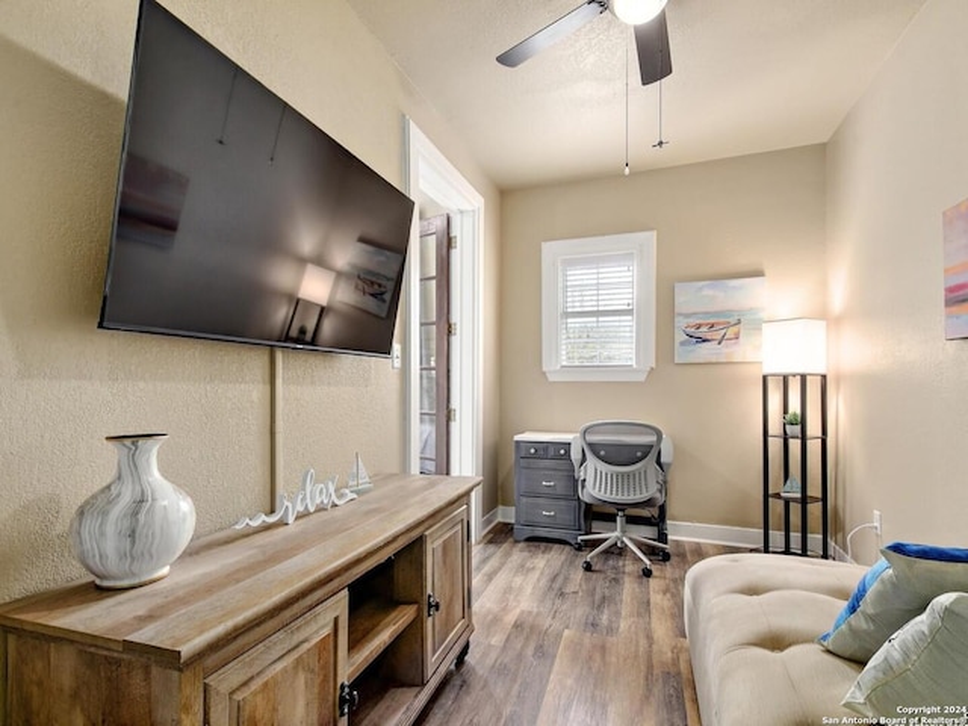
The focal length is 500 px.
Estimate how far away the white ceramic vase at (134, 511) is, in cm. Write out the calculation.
Opposite edges: (131, 434), (131, 588)
Actual size ≈ 30.4 cm
Size in pixels = 588 − 434 = 154 px
Distance from the camera = focal length × actual size / size in pixels = 500 × 30.4 / 154 = 98.7 cm
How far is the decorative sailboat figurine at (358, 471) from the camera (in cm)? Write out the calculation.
Opposite edges: (355, 453), (370, 489)
Actual size ≈ 15.1 cm
Size in pixels = √((370 − 355)² + (489 − 453)²) = 39 px
Distance from the camera = focal length × actual size / size in pixels = 500 × 15.1 / 39 = 193.6 cm
